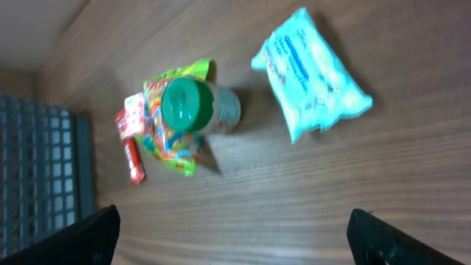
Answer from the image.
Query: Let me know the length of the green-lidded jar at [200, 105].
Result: about 0.099 metres
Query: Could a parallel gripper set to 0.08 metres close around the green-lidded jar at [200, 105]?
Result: yep
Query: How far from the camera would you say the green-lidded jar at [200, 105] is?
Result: about 0.257 metres
